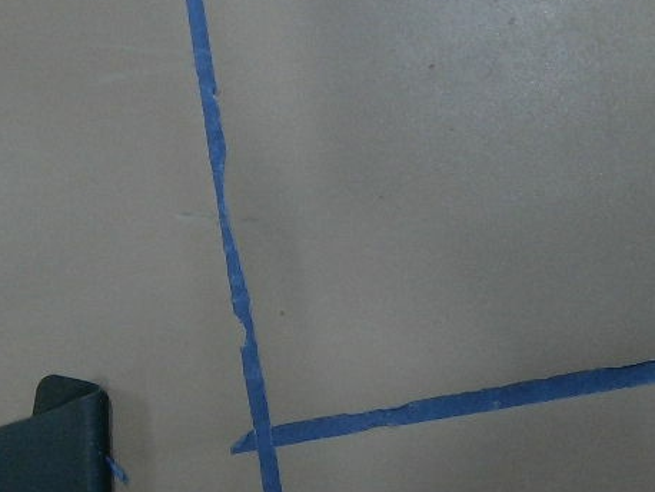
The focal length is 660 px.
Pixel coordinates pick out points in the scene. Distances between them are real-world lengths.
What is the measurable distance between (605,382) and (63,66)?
33.5 cm

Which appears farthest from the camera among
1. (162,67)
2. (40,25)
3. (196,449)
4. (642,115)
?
(40,25)

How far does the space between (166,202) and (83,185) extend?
55 mm

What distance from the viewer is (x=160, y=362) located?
34.9 cm

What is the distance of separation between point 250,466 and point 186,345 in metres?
0.070

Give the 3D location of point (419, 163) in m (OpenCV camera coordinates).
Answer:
(0.044, -0.039, 0.313)

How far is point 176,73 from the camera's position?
1.193ft

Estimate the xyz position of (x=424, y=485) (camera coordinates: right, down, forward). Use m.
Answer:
(0.044, 0.109, 0.297)

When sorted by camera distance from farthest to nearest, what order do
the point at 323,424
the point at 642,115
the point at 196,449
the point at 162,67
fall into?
the point at 162,67 → the point at 196,449 → the point at 323,424 → the point at 642,115

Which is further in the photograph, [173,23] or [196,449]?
[173,23]

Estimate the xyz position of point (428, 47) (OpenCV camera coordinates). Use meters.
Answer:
(0.048, -0.095, 0.318)

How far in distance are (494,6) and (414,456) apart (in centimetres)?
21.3

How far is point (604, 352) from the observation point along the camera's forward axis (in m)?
0.277

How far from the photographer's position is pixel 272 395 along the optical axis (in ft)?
1.071

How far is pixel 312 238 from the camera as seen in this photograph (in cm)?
32.8

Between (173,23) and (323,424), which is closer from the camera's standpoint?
(323,424)

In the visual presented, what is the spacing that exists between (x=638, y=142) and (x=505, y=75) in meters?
0.067

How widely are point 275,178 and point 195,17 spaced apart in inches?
4.03

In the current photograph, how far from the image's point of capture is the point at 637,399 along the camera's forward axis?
0.271 meters

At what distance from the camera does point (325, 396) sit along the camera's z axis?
1.041 feet

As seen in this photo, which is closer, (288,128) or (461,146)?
(461,146)

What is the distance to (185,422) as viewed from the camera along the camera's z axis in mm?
341

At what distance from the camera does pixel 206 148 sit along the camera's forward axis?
353 mm
